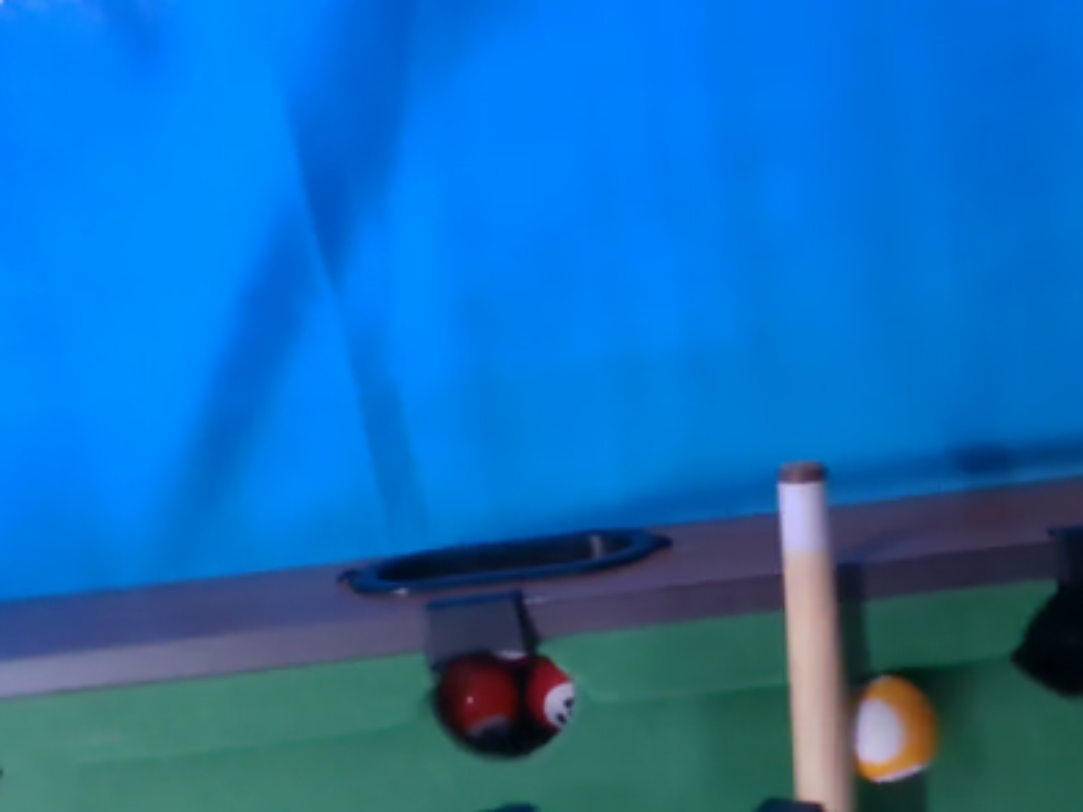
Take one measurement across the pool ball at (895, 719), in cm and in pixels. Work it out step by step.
True size: about 2.4 cm
Endpoints: (895, 679), (895, 780)
Apparent size = 780 - 679 = 101 px
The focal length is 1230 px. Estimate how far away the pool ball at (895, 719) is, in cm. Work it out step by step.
Distance = focal length * true size / apparent size = 1230 * 2.4 / 101 = 29.2 cm
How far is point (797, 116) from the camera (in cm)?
34.3
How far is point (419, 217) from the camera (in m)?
0.346
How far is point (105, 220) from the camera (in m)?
0.346
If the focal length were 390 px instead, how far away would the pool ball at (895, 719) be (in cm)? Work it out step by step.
Distance = focal length * true size / apparent size = 390 * 2.4 / 101 = 9.3 cm
